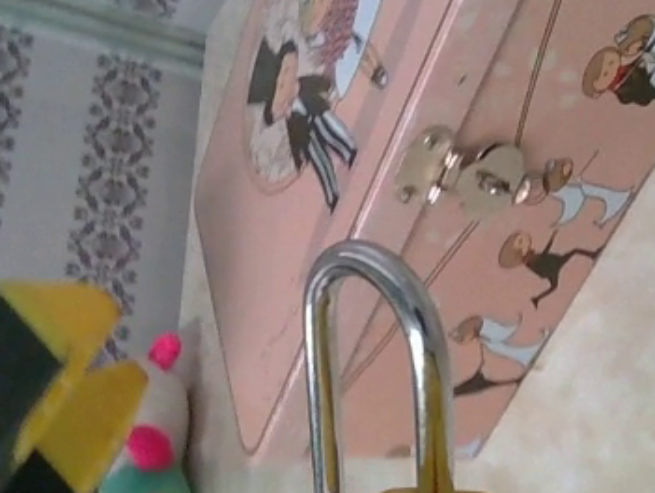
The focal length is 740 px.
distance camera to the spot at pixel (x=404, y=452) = 0.26 m
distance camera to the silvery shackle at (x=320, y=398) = 0.11 m
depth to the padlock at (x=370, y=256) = 0.09 m
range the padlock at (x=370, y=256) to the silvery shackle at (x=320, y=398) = 0.03 m
